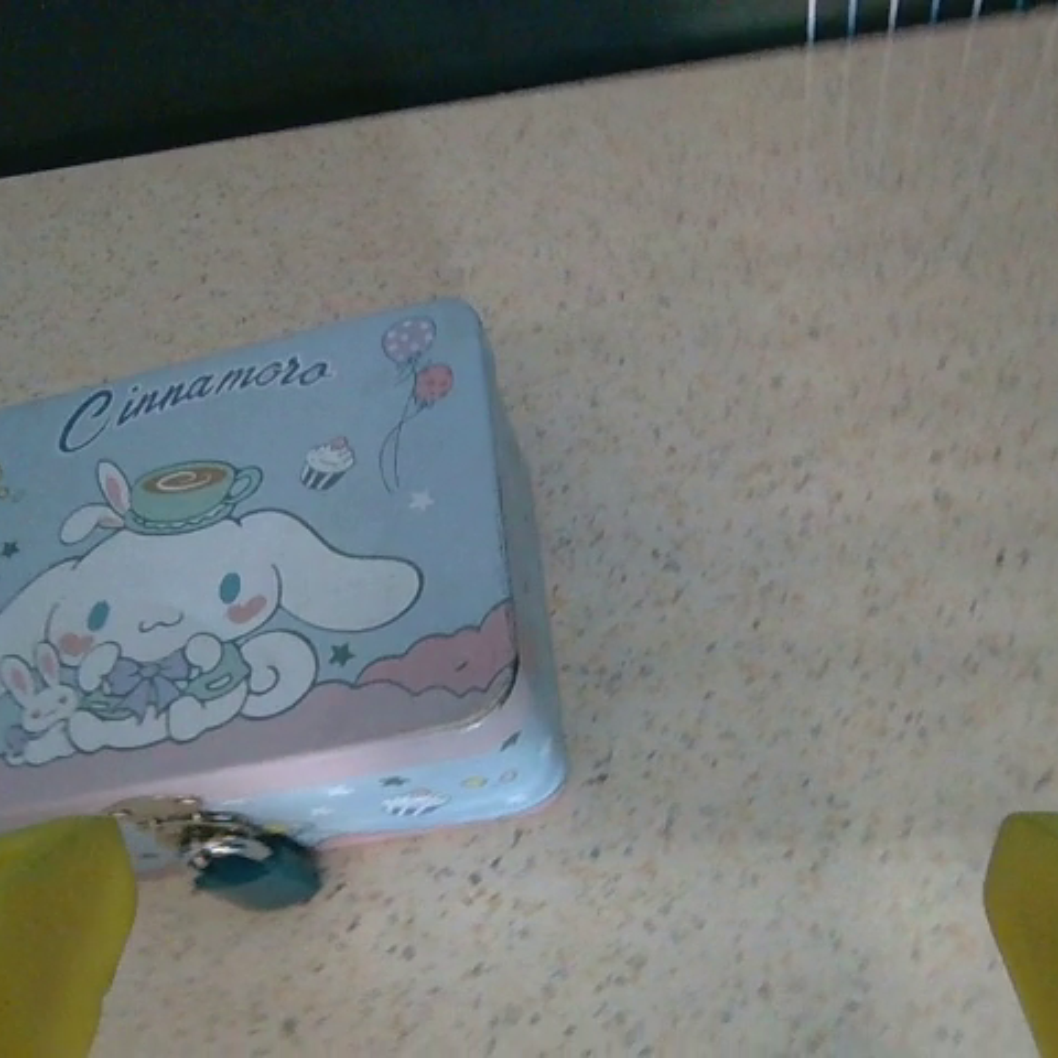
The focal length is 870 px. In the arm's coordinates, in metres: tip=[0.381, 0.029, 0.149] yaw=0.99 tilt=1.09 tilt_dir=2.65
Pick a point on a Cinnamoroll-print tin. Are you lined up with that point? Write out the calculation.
Cinnamoroll-print tin: at (212, 594)
Where the gripper would land if lowered straight down: (654, 1017)
Offset right in the picture ≈ -0.092 m
Offset up in the picture ≈ 0.082 m
Picture right, in the arm's axes = (cos(yaw), sin(yaw)) = (cos(0.99), sin(0.99)) = (0.549, 0.836)
Picture up, in the arm's axes = (-sin(yaw), cos(yaw)) = (-0.836, 0.549)
Move = offset right * picture right + offset up * picture up = -0.092 * (0.549, 0.836) + 0.082 * (-0.836, 0.549) = (-0.119, -0.032) m
New position = tip + move = (0.381, 0.029) + (-0.119, -0.032) = (0.262, -0.003) m
Distance to move = sqrt((-0.119)^2 + (-0.032)^2) = 0.123 m
Lined up (within 0.02 m)? 0.123 >= 0.02, so no
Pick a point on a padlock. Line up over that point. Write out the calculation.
Padlock: at (252, 865)
Where the gripper would land if lowered straight down: (654, 1017)
Offset right in the picture ≈ -0.096 m
Offset up in the picture ≈ 0.033 m
Picture right, in the arm's axes = (cos(yaw), sin(yaw)) = (cos(0.99), sin(0.99)) = (0.549, 0.836)
Picture up, in the arm's axes = (-sin(yaw), cos(yaw)) = (-0.836, 0.549)
Move = offset right * picture right + offset up * picture up = -0.096 * (0.549, 0.836) + 0.033 * (-0.836, 0.549) = (-0.080, -0.062) m
New position = tip + move = (0.381, 0.029) + (-0.080, -0.062) = (0.301, -0.033) m
Distance to move = sqrt((-0.080)^2 + (-0.062)^2) = 0.101 m
Lined up already (within 0.02 m)? 0.101 >= 0.02, so no
